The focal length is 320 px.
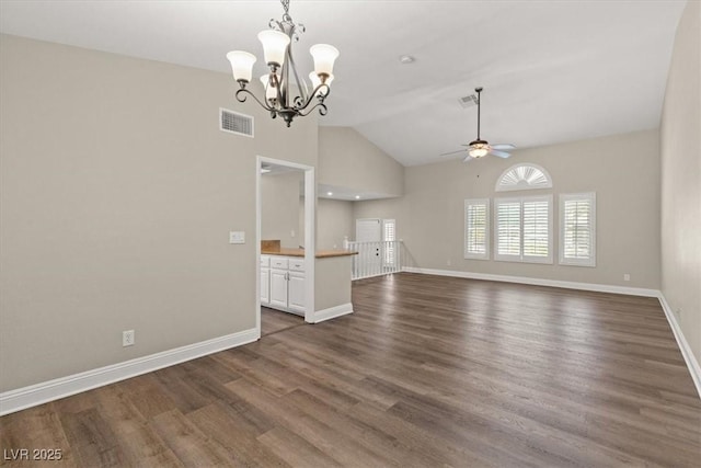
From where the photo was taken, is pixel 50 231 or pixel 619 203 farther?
pixel 619 203

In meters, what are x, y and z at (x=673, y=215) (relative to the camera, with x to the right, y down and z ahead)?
(4.14, -0.24, 4.16)

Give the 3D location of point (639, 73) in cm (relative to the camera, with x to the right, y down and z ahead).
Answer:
(415, -230, 466)

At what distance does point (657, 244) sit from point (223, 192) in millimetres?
7803

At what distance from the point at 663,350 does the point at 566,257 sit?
4017 millimetres

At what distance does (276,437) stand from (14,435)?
168 cm

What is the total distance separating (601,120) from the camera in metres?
6.16

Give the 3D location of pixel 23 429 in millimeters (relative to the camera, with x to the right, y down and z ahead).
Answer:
(-2164, 1290, 2145)

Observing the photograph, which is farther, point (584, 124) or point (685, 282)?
point (584, 124)

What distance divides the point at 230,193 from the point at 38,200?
155 cm

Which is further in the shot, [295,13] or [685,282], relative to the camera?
[685,282]

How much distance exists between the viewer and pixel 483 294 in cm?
646

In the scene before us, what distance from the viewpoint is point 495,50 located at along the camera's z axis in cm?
366

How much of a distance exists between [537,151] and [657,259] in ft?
10.4

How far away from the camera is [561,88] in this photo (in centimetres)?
520

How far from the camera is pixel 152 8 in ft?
7.64

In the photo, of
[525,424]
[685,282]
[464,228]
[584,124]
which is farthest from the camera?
[464,228]

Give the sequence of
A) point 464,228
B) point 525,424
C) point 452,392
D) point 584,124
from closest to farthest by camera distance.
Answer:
point 525,424, point 452,392, point 584,124, point 464,228

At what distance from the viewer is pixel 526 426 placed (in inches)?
84.0

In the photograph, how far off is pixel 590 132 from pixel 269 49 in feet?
23.7

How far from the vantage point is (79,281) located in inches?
105

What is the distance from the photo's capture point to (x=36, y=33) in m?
2.39

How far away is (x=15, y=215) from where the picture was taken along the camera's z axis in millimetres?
2389
